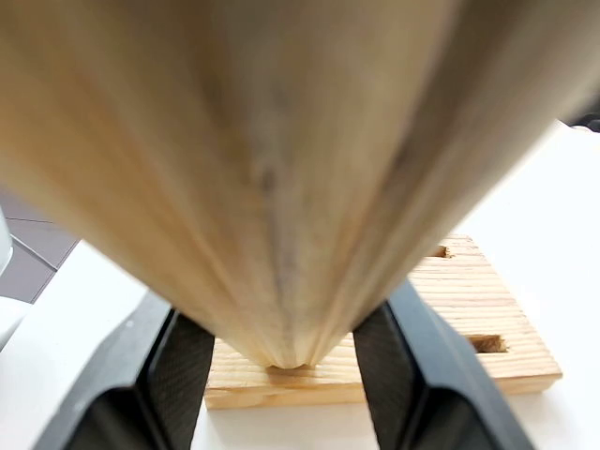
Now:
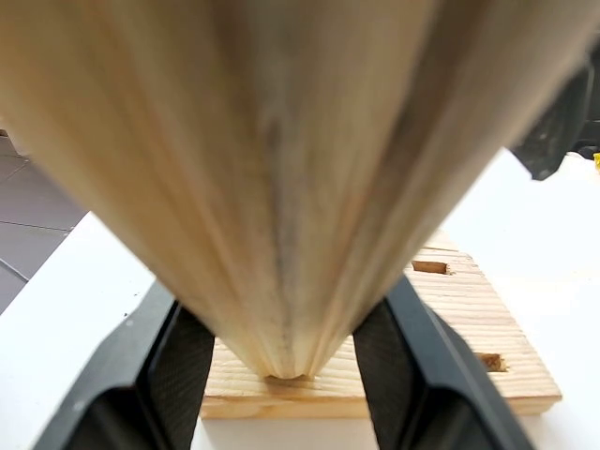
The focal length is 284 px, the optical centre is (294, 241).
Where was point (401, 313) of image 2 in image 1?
on the gripper
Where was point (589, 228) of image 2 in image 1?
[584, 190]
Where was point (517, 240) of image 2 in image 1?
[514, 204]
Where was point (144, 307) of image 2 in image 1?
on the gripper
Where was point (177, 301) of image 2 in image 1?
on the gripper
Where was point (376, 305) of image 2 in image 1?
on the gripper
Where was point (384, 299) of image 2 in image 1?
on the gripper
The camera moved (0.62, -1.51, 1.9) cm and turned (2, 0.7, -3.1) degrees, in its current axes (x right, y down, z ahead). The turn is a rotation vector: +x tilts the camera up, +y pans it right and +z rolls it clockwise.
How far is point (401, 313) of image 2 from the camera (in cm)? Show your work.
In image 1: it moves with the camera, so can't triangulate
Depth by eye ≈ 6.1 cm
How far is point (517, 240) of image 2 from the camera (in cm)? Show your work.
In image 1: (514, 204)
Lens distortion: small
Corrected for the turn = (514, 204) rotated by (-2, -0.7, 3.1) degrees = (509, 226)
Parallax in y = 226 − 240 = -14 px
Pixels from centre = 226 − 241 = -15 px
Depth = (focal length × move down − pixels from centre × move ahead) / parallax = (284 × (-1.51) − (-15) × 1.9) / (-14) = (-428.84 − (-28.5)) / (-14) = -400.34 / (-14) = 28.6 cm
